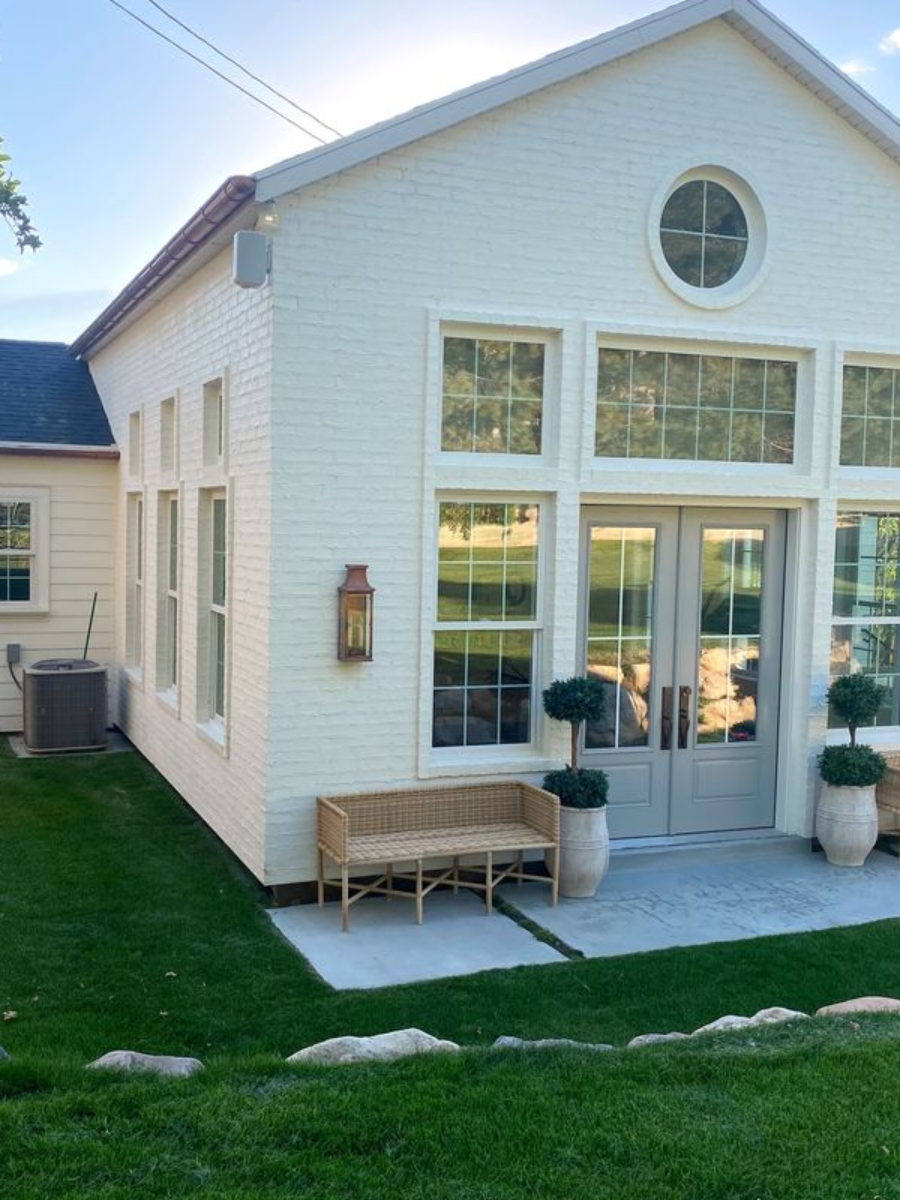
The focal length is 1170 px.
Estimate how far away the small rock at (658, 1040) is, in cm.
505.9
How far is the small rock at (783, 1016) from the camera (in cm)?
527.7
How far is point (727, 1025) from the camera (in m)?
5.19
